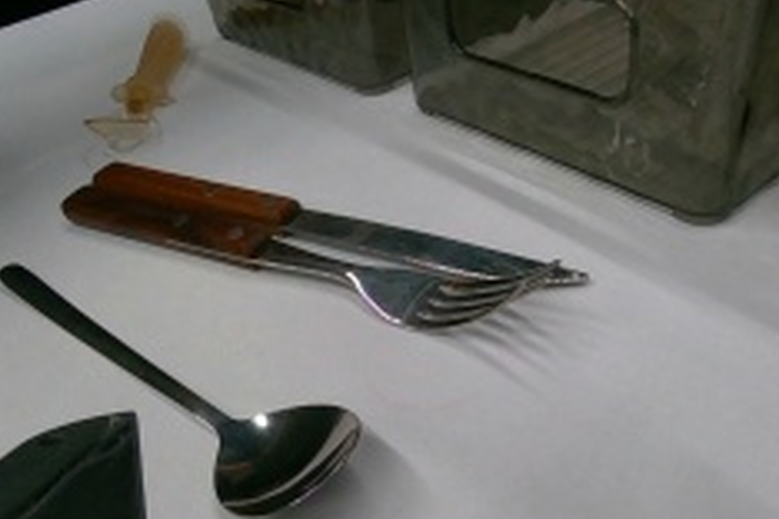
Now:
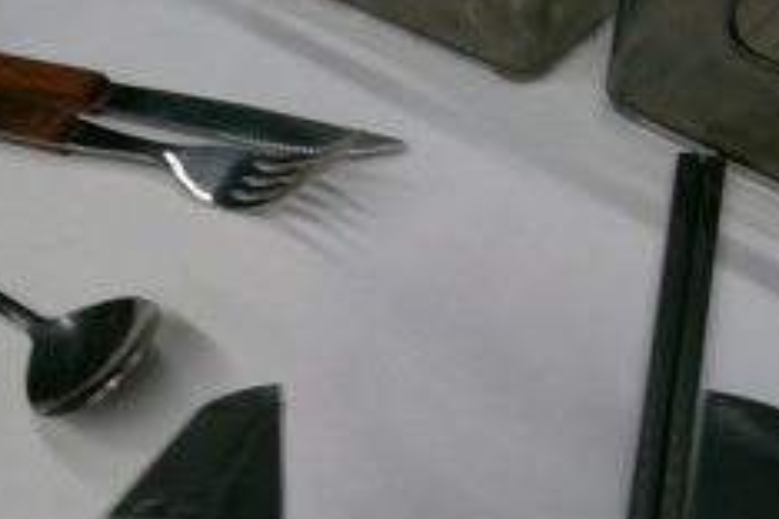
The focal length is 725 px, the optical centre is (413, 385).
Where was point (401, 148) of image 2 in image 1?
[584, 280]
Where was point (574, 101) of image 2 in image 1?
[756, 244]
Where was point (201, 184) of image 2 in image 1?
[385, 303]
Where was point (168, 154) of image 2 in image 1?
[351, 274]
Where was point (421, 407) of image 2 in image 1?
out of view
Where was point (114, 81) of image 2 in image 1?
[306, 207]
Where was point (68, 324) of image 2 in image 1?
[258, 427]
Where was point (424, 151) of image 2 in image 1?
[607, 284]
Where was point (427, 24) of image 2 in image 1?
[605, 169]
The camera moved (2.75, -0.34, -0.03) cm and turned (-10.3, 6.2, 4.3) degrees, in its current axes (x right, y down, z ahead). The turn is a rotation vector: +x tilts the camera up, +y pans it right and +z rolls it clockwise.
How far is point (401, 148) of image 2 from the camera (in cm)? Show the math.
Match in image 1: (584, 280)
Lens distortion: small
With the camera's turn undone = (584, 280) rotated by (10.3, -6.2, -4.3) degrees = (495, 135)
Shift in x = 495 - 401 = 94 px
Pixels from centre = 495 - 413 = 82 px
Depth = (focal length * move right - pixels from centre * move ahead) / shift = (725 * 2.75 - 82 * (-0.03)) / 94 = (1993.75 - (-2.46)) / 94 = 1996.21 / 94 = 21.2 cm
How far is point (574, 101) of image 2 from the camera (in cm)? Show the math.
Match in image 1: (756, 244)
Lens distortion: small
With the camera's turn undone = (756, 244) rotated by (10.3, -6.2, -4.3) degrees = (664, 89)
Shift in x = 664 - 574 = 90 px
Pixels from centre = 664 - 413 = 251 px
Depth = (focal length * move right - pixels from centre * move ahead) / shift = (725 * 2.75 - 251 * (-0.03)) / 90 = (1993.75 - (-7.53)) / 90 = 2001.28 / 90 = 22.2 cm
